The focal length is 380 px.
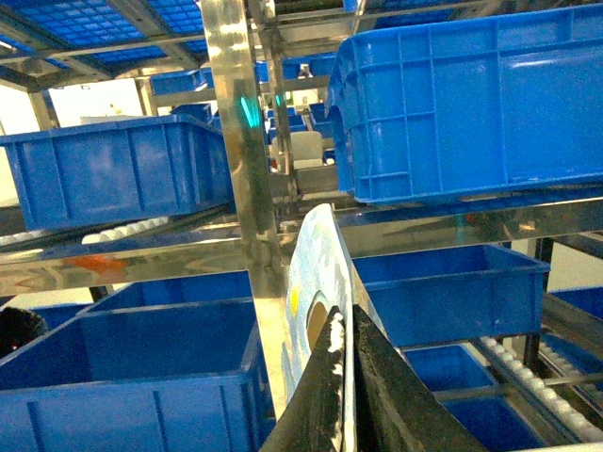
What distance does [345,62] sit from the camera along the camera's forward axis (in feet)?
1.28

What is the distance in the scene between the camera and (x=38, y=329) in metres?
1.09

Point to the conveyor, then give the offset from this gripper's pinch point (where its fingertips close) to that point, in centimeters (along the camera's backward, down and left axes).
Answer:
[141, 228], offset (-46.7, -2.8, 26.3)

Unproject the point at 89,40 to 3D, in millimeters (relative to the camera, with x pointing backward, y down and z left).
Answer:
(-828, -421, 487)

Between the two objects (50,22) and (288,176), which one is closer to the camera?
(50,22)

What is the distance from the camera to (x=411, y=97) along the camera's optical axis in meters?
0.36

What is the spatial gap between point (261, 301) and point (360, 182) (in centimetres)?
17.2

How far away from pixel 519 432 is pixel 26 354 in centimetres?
108.9

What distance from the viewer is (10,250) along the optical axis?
1.880 ft

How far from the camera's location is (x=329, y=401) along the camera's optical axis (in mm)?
67

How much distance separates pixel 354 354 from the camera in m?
0.08

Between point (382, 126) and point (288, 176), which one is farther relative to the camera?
point (288, 176)

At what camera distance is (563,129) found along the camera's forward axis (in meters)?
0.37

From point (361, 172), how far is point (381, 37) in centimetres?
13.0

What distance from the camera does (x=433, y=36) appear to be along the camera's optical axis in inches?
13.88

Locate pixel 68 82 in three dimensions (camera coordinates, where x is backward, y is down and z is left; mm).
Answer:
(-1027, -409, 664)

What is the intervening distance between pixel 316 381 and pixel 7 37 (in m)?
1.03

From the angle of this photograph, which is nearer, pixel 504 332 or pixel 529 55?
pixel 529 55
